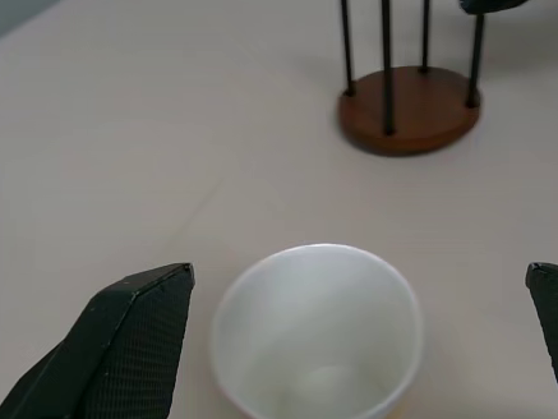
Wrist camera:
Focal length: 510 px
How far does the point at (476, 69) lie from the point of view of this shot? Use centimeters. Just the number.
34.5
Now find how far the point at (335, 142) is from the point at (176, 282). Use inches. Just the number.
11.3
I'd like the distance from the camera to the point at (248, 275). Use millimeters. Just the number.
192
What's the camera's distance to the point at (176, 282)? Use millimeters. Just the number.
95
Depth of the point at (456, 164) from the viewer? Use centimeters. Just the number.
33.2
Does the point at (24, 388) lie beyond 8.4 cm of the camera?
no
